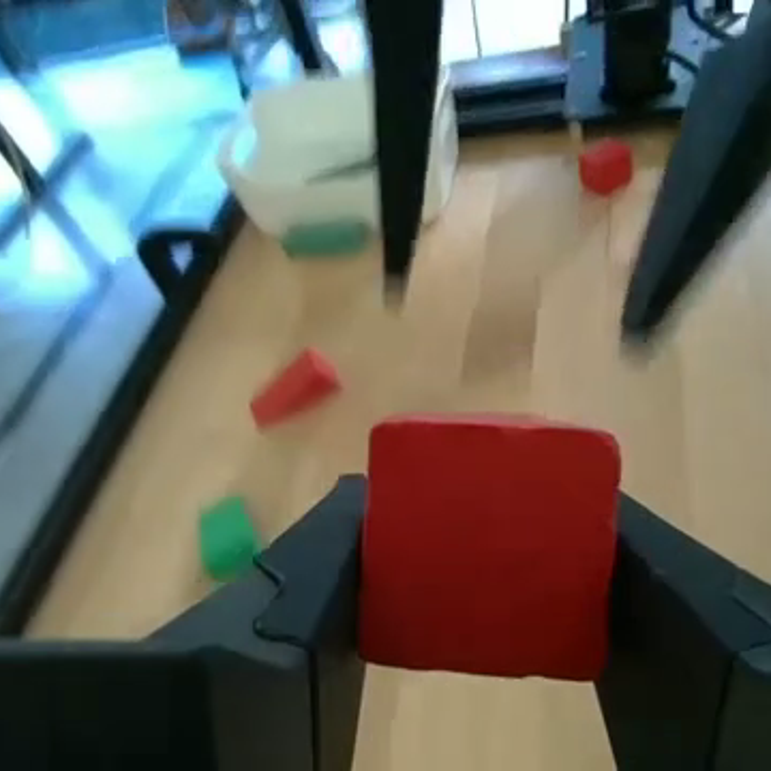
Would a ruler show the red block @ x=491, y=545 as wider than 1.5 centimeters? Yep
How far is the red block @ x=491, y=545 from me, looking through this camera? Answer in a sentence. The red block @ x=491, y=545 is at a depth of 82 millimeters.
